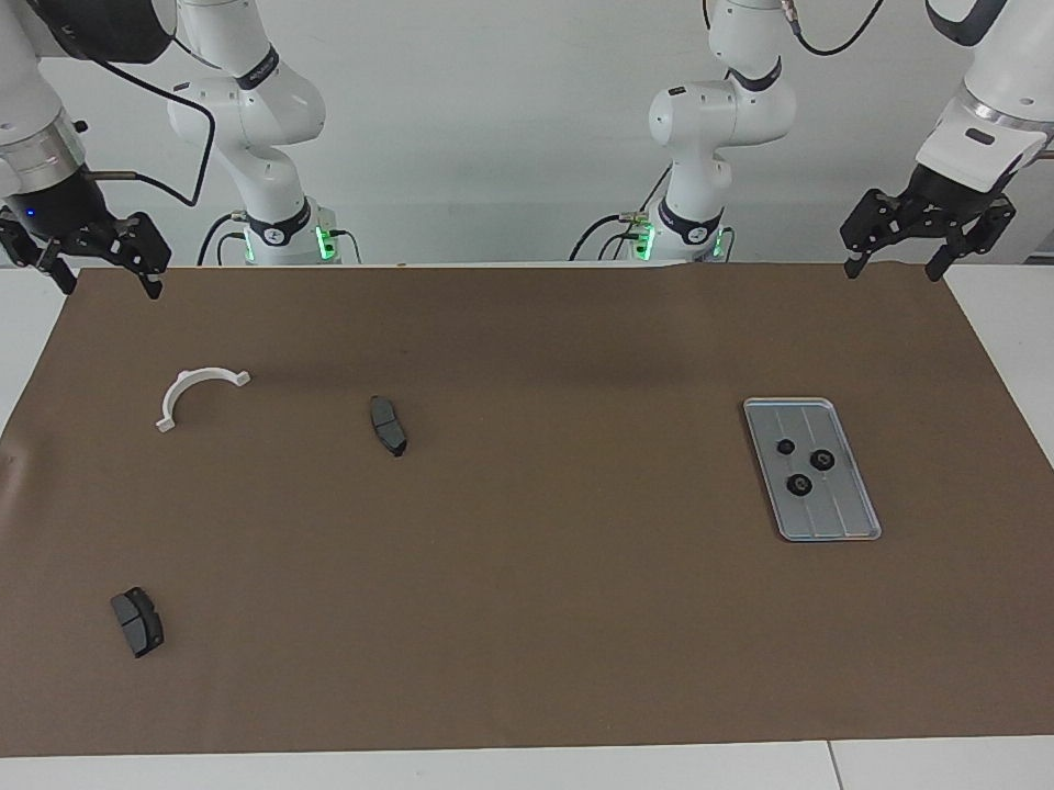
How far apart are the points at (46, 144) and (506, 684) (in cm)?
72.7
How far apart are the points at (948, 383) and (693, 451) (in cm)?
47.0
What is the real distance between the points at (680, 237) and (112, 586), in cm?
112.7
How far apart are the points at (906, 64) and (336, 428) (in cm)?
160.7
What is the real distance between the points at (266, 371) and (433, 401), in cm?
28.0
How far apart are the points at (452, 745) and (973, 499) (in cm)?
81.9
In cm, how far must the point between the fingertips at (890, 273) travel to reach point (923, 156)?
20.0
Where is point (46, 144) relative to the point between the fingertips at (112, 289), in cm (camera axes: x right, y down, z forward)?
4.7, -8.9, -17.8
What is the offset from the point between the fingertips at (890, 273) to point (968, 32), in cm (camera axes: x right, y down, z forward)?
-4.6, -16.7, -18.8
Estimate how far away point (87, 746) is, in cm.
77.4
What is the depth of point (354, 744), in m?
0.780
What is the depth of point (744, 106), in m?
1.110
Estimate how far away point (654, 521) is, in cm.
95.3
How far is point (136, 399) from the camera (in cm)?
105.6
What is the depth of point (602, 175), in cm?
184.8
